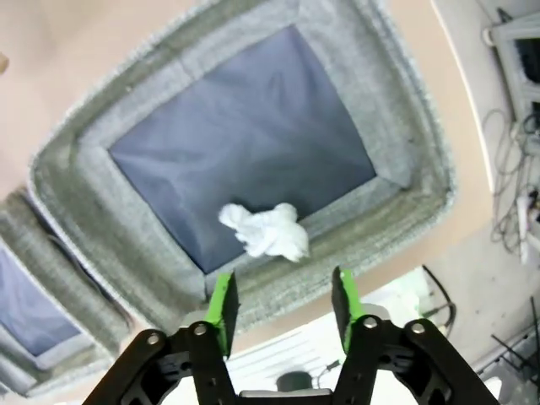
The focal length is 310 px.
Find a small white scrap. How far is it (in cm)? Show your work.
Location: (272, 232)
Endpoints: (235, 232), (306, 232)
Size in the image = 306 − 235 = 71 px
True size ≈ 6.3 cm
Distance = focal length × true size ÷ size in the image = 310 × 6.3 ÷ 71 = 27.5 cm
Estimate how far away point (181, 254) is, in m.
0.30
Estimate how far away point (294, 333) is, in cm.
54.6
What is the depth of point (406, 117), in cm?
23.8
